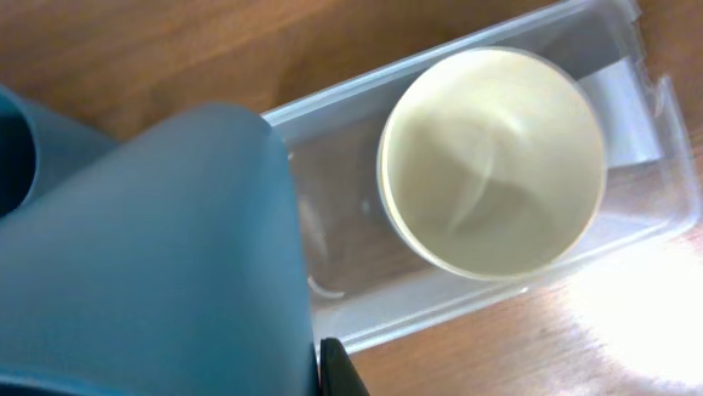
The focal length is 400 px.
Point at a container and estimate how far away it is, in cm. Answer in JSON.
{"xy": [383, 295], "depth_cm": 38.6}
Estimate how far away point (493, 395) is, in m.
0.386
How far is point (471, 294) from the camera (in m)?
0.291
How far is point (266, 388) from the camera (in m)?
0.063
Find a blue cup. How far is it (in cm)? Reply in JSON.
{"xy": [7, 147], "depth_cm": 29.2}
